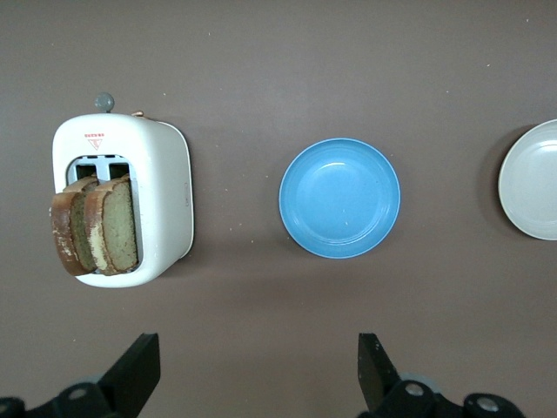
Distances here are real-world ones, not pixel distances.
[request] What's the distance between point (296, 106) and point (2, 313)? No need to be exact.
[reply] approximately 0.64 meters
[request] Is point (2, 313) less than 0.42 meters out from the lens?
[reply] no
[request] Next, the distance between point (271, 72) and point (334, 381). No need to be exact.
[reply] approximately 0.56 meters
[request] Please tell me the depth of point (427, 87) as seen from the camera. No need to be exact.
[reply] approximately 0.55 meters
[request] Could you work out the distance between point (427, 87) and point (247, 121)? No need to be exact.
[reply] approximately 0.30 meters
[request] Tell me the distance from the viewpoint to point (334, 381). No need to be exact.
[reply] approximately 0.62 meters
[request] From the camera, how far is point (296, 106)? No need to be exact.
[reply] approximately 0.55 meters
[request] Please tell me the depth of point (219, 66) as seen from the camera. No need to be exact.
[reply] approximately 0.54 meters
